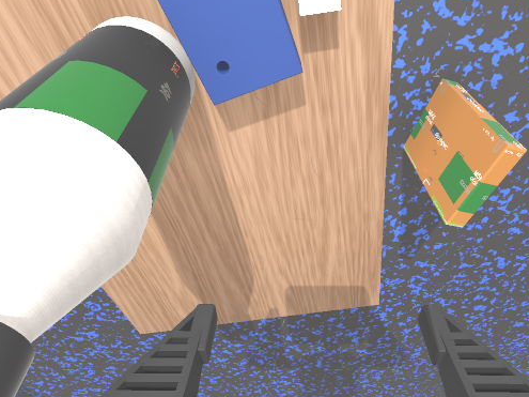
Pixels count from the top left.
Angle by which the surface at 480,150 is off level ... 90°
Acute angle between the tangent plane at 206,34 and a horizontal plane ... 0°
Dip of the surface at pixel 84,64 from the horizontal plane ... 90°
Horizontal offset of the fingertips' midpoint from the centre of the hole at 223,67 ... 0.07 m
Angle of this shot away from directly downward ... 40°
